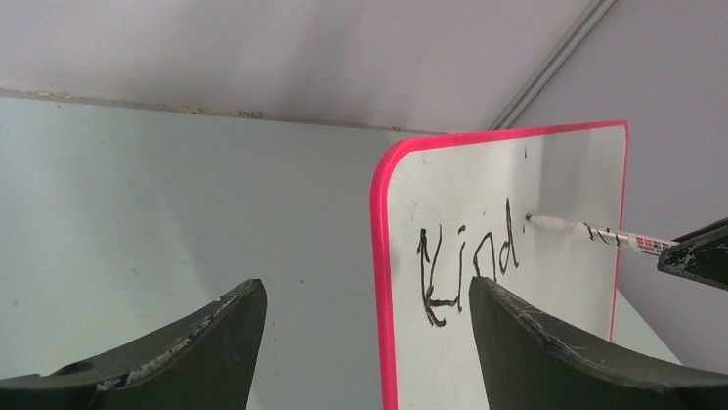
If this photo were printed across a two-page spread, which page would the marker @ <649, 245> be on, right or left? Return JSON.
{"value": "right"}

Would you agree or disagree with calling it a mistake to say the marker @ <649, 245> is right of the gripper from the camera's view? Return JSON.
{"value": "disagree"}

